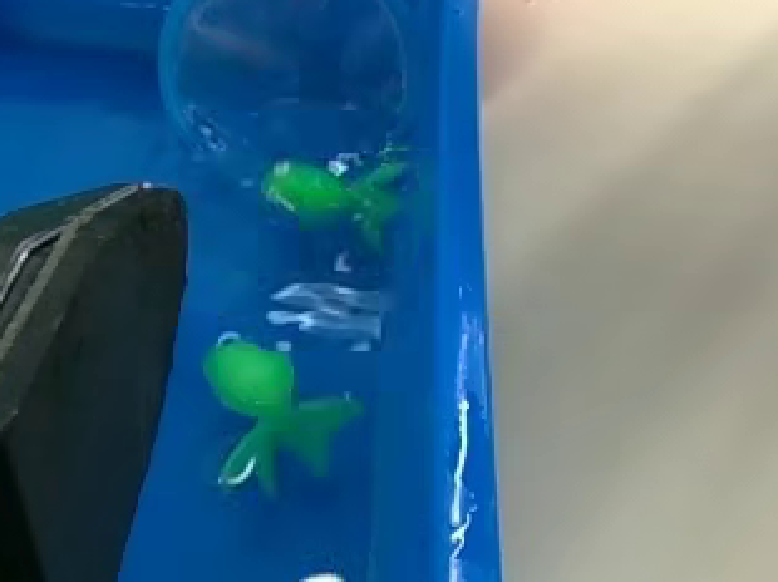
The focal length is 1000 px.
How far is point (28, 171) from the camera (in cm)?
28.5
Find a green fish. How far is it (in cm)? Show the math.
Position in the image: (249, 377)
Edges: (222, 485), (292, 369)
Span in the image = √((292 - 222)² + (485 - 369)²) = 135 px
Physical span ≈ 3.0 cm
Depth = focal length · physical span / span in the image = 1000 · 3.0 / 135 = 22.2 cm
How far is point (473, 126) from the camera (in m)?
0.22
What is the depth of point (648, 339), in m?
0.29
